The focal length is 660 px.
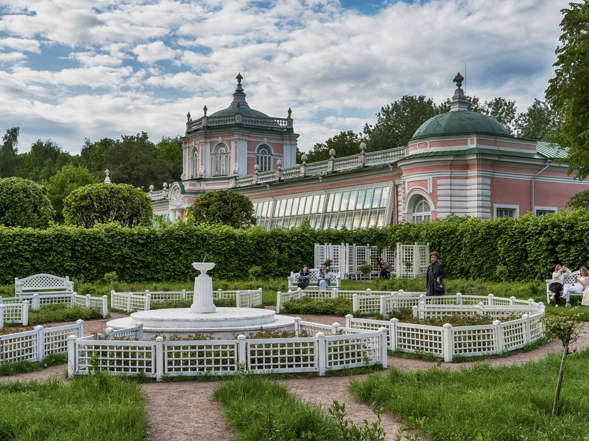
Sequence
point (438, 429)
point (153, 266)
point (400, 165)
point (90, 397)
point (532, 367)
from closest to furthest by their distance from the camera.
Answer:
1. point (438, 429)
2. point (90, 397)
3. point (532, 367)
4. point (153, 266)
5. point (400, 165)

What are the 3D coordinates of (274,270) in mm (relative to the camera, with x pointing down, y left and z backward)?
(2089, 853, -27681)

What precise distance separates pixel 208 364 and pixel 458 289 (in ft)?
41.9

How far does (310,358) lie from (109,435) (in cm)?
378

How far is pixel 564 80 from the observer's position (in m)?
24.4

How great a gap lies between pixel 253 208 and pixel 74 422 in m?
30.8

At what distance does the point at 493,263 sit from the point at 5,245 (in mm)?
16870

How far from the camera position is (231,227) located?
92.4 ft

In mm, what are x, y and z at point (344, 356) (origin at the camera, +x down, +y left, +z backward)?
(1852, -679, -8975)

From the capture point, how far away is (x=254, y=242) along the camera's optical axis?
2760 centimetres

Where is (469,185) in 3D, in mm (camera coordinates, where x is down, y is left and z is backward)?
(-1528, -7567, -28600)

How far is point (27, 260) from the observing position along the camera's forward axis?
74.3 feet

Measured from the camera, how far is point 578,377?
312 inches

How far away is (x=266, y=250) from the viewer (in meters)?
27.9

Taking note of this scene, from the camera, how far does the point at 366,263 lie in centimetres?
2823

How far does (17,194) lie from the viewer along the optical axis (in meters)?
29.9

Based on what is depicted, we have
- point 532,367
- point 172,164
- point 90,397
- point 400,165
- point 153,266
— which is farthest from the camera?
point 172,164

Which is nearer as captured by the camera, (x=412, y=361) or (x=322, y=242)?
(x=412, y=361)

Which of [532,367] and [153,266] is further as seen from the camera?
[153,266]

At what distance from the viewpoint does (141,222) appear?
3421cm

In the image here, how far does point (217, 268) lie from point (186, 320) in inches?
630

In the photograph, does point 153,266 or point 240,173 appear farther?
point 240,173

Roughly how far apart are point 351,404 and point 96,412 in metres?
2.67
